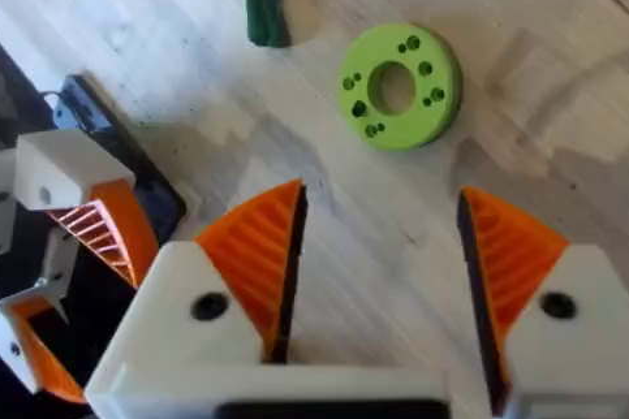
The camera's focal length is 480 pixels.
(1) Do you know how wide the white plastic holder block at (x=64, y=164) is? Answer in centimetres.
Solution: 5.6
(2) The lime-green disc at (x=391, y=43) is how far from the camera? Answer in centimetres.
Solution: 32.5
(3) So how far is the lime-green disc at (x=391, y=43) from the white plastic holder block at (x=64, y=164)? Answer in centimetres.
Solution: 20.8
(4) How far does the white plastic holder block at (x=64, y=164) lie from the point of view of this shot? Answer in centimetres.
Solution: 24.5
